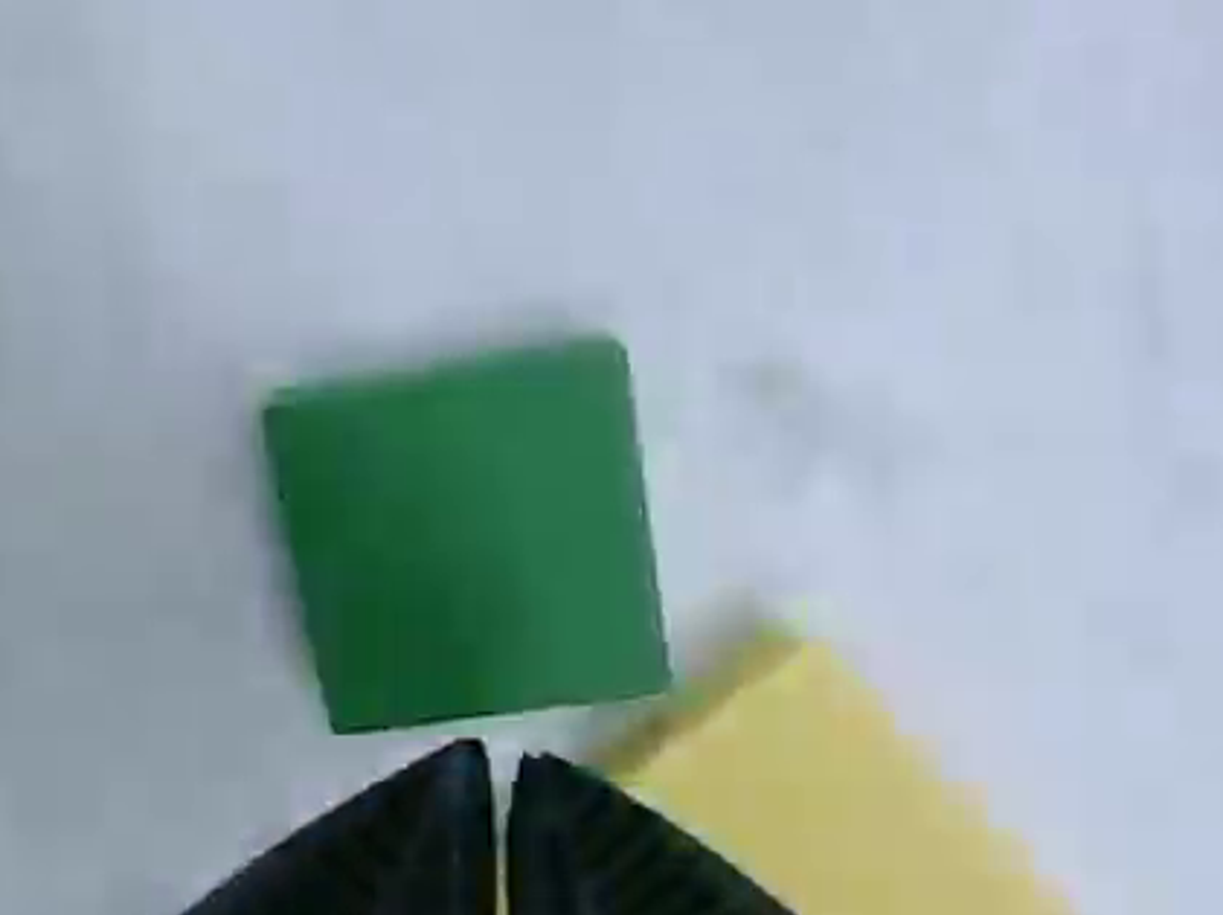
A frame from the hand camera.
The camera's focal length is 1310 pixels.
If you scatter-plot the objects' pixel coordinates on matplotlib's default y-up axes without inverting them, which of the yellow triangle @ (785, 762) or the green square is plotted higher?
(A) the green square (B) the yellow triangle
B
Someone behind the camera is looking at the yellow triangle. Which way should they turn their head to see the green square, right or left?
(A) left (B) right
A
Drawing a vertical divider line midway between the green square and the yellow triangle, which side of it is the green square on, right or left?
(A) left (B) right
A
